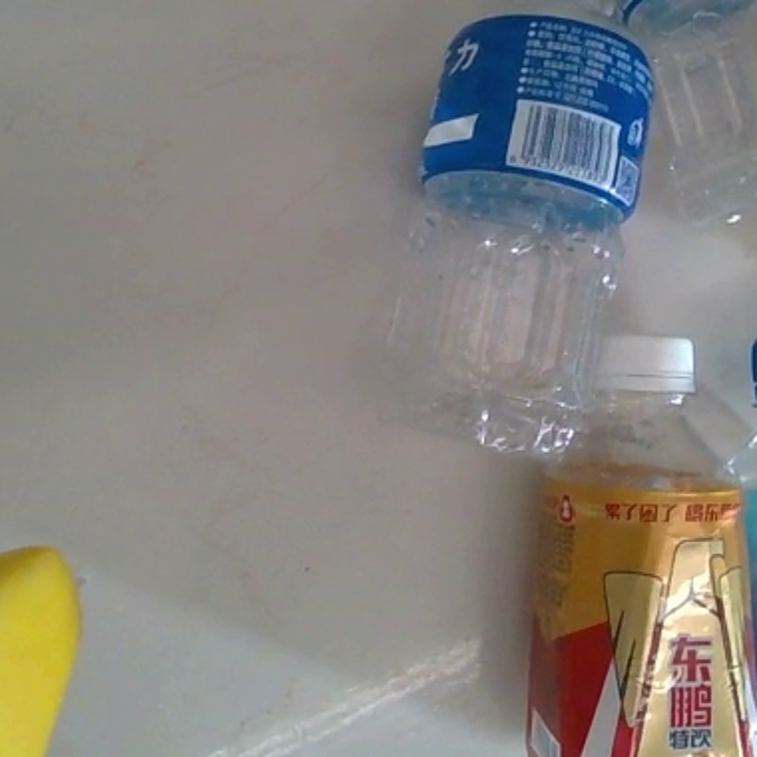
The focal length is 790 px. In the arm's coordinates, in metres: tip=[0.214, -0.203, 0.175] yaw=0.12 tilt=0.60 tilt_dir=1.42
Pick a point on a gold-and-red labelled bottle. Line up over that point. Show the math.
Gold-and-red labelled bottle: at (642, 616)
Going straight down, the gripper lands at: (335, 470)
Error right in the picture ≈ 0.076 m
Error up in the picture ≈ -0.035 m
Picture right, in the arm's axes = (cos(yaw), sin(yaw)) = (cos(0.12), sin(0.12)) = (0.993, 0.120)
Picture up, in the arm's axes = (-sin(yaw), cos(yaw)) = (-0.120, 0.993)
Move = error right * picture right + error up * picture up = 0.076 * (0.993, 0.120) + (-0.035) * (-0.120, 0.993) = (0.080, -0.026) m
Goal = tip + move = (0.214, -0.203) + (0.080, -0.026) = (0.294, -0.229) m
Length of the move = sqrt(0.080^2 + (-0.026)^2) = 0.084 m
Already lined up (within 0.02 m)? 0.084 >= 0.02, so no
